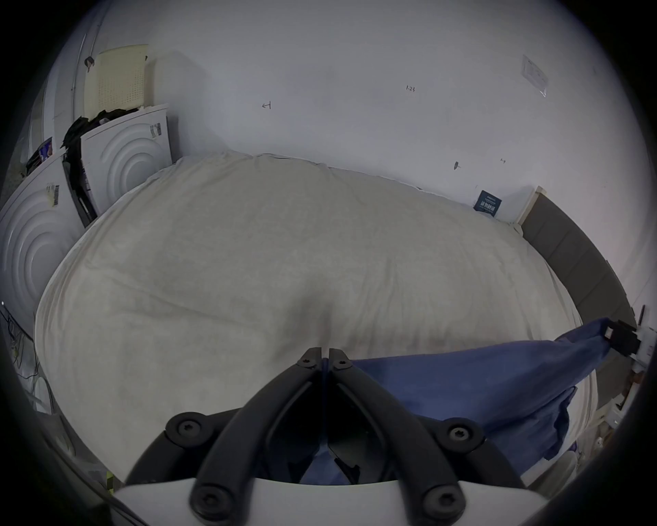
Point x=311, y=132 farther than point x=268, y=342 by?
54.9 cm

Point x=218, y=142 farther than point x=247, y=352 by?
62.4 cm

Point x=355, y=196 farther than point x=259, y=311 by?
33.1 cm

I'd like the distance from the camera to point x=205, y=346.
22.4 cm

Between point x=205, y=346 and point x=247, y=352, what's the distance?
6.6 cm

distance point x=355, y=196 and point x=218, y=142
89.7 cm

